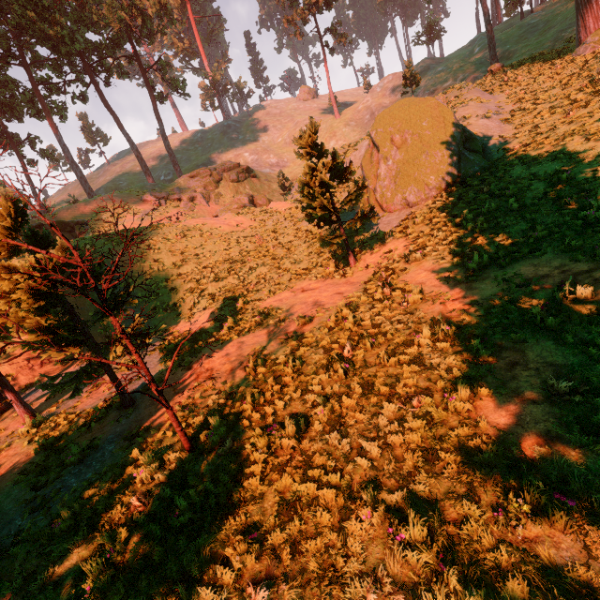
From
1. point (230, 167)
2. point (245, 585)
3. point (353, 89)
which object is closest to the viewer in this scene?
point (245, 585)

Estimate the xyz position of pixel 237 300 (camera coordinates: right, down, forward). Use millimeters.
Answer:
(-3148, 24, 15148)

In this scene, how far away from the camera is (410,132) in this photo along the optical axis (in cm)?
1501

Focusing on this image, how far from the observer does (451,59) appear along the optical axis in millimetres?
40406

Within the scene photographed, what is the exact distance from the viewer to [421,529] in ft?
11.6

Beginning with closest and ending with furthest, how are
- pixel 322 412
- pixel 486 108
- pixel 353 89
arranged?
pixel 322 412
pixel 486 108
pixel 353 89

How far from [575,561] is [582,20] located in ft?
104

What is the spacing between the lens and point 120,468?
627cm

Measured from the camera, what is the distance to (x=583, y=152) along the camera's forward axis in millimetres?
10719

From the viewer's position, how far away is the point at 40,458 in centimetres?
773

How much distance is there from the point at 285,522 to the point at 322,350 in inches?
170

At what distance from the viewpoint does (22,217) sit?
291 inches

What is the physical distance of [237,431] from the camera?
20.5 feet

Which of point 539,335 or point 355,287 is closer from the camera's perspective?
point 539,335

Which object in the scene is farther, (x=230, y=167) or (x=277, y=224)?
(x=230, y=167)

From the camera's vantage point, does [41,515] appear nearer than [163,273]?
Yes

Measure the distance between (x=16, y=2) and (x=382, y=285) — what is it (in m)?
47.2

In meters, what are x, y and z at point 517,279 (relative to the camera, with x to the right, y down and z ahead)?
(5.57, -0.51, 7.66)

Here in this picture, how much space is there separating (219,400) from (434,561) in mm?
5291

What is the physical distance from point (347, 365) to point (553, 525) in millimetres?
4061

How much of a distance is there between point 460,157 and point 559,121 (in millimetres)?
4141

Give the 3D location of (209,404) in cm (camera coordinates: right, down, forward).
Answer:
(-223, 258, 741)

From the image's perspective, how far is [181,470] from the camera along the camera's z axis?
5742mm
